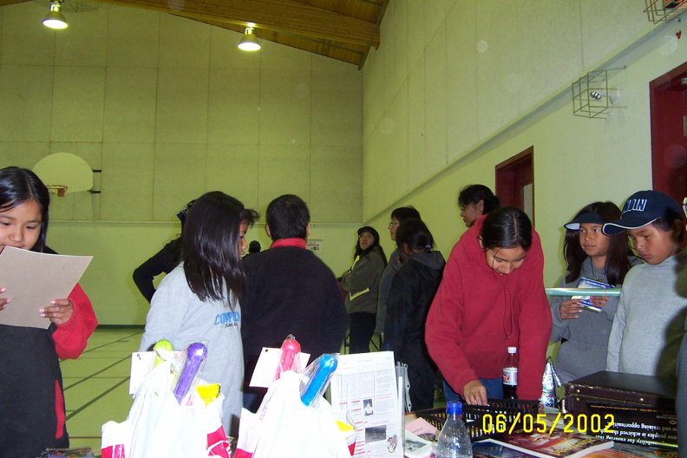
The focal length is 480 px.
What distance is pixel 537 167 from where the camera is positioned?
3285 mm

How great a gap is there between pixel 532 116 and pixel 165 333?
2.89 m

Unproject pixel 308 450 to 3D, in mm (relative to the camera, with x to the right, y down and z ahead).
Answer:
(-53, 336, 728)

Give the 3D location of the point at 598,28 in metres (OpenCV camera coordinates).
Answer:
(1.37, -1.08, 2.58)

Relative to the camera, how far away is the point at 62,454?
108 centimetres

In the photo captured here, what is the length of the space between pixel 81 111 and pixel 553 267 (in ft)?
32.3

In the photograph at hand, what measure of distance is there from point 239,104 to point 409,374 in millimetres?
8461

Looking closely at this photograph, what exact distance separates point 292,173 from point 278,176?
12.3 inches

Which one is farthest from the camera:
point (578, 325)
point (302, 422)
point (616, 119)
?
point (616, 119)

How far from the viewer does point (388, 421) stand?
113 cm

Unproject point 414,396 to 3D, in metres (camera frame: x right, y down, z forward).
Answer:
(0.39, 0.92, 2.63)

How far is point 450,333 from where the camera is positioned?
1.72 meters

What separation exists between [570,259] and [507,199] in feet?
5.29

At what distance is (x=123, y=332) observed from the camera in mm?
9062

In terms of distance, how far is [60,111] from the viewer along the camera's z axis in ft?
32.0

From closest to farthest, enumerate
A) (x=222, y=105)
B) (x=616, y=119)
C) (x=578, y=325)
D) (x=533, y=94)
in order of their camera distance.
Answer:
(x=578, y=325), (x=616, y=119), (x=533, y=94), (x=222, y=105)

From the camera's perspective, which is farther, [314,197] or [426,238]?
[314,197]

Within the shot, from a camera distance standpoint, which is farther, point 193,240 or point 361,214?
point 361,214

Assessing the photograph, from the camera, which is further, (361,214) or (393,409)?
(361,214)

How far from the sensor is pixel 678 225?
1.62m

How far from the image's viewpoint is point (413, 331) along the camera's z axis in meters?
2.65

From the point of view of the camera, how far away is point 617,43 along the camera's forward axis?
242 centimetres

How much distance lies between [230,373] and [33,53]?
433 inches
